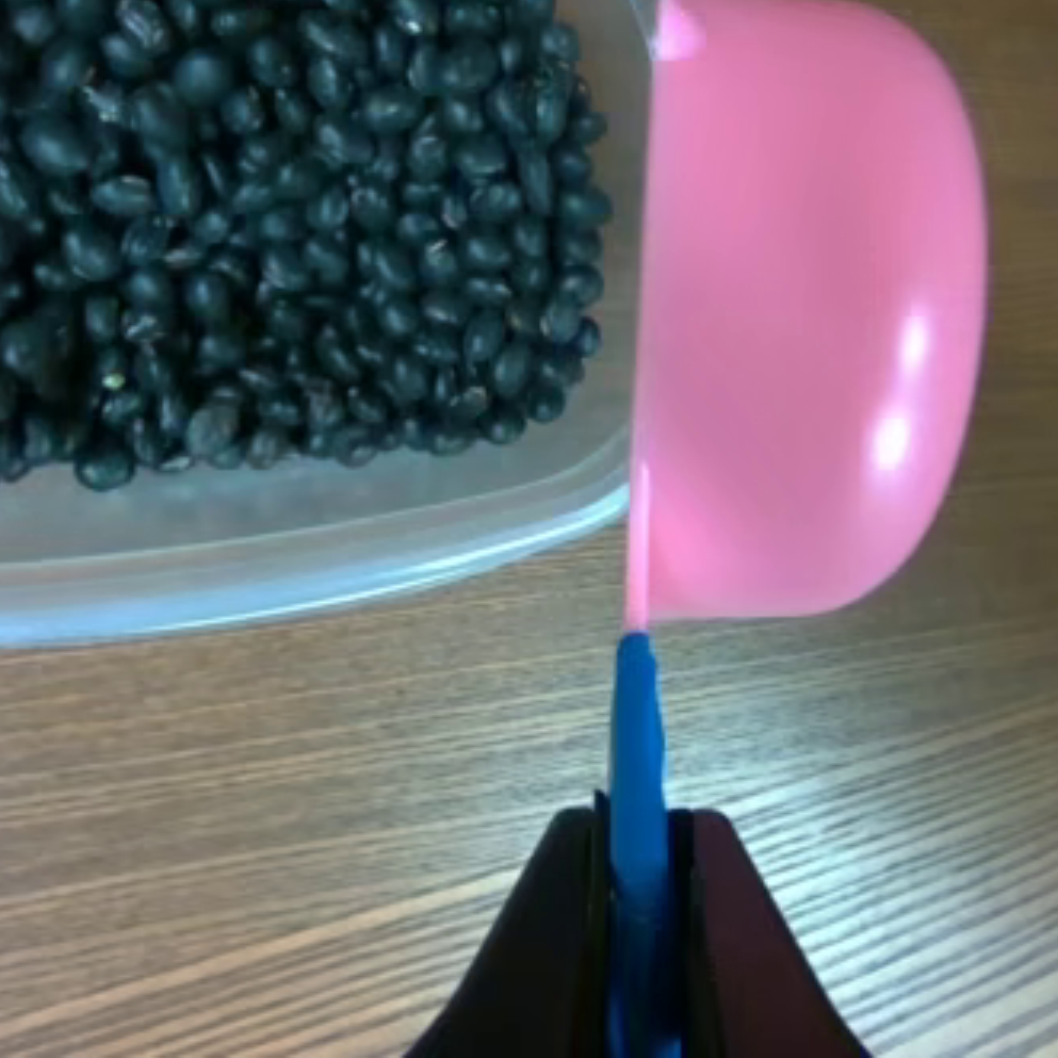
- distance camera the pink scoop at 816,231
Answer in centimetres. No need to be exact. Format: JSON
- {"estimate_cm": 9}
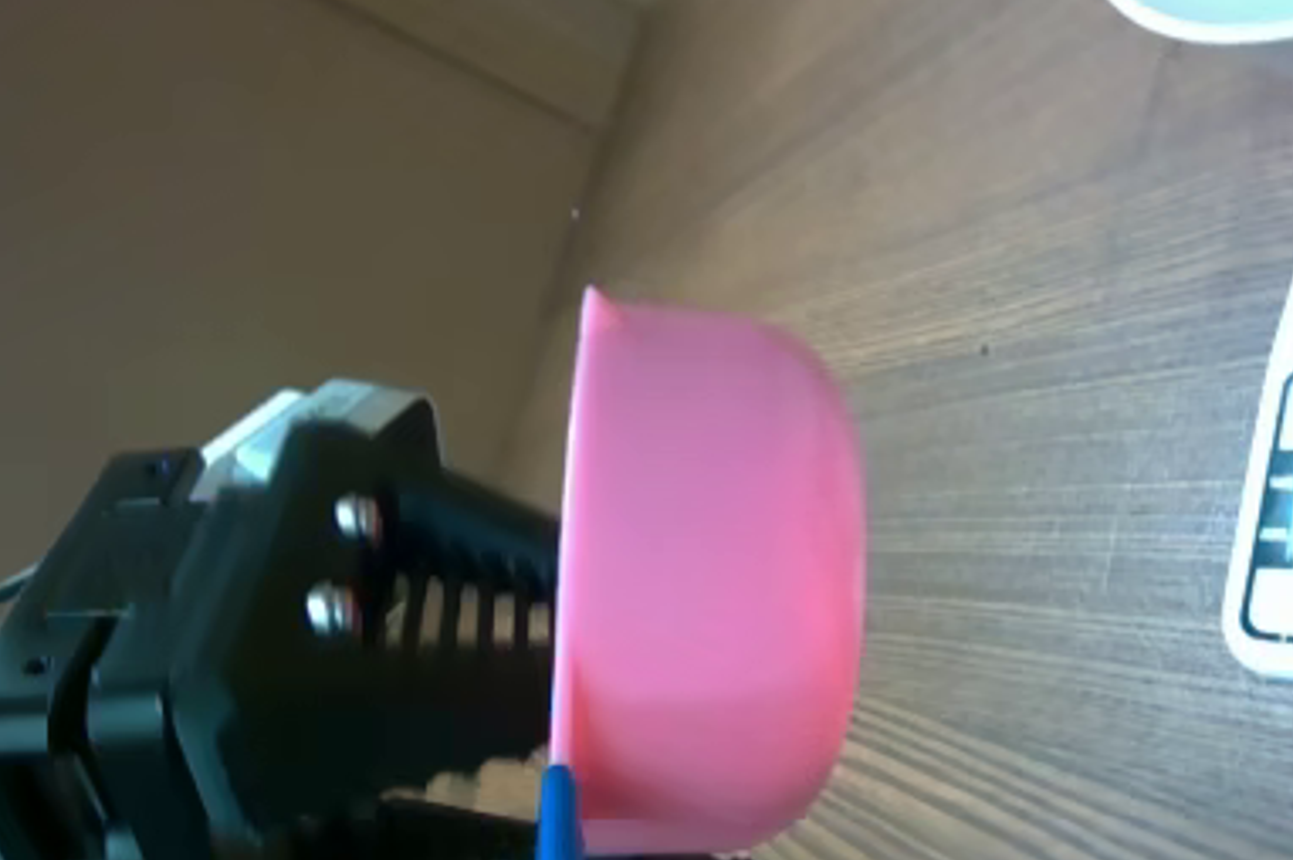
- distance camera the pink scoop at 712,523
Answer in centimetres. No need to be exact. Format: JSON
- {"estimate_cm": 11}
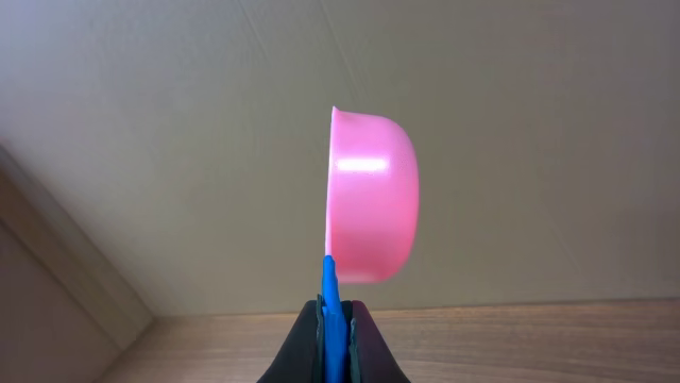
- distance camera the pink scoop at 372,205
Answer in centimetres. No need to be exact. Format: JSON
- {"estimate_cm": 12}
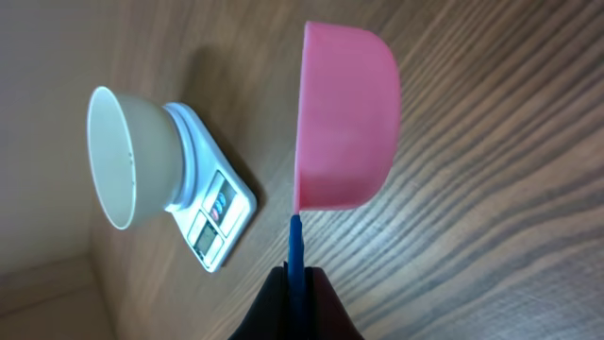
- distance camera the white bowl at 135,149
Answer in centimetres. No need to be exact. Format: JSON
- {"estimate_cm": 30}
